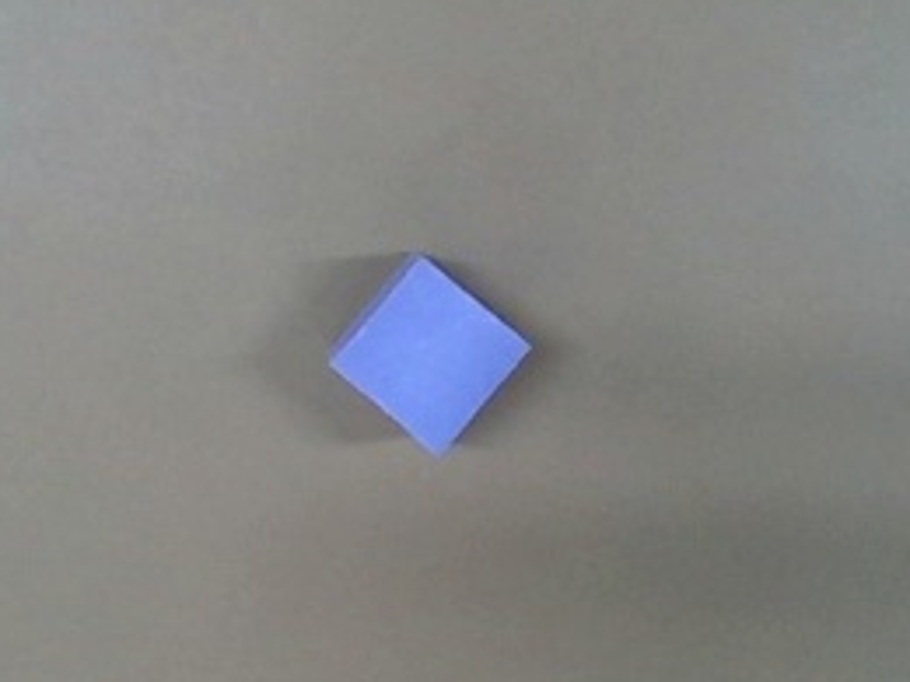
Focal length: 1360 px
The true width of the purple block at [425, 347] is 0.061 meters.
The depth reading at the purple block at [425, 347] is 0.563 meters.
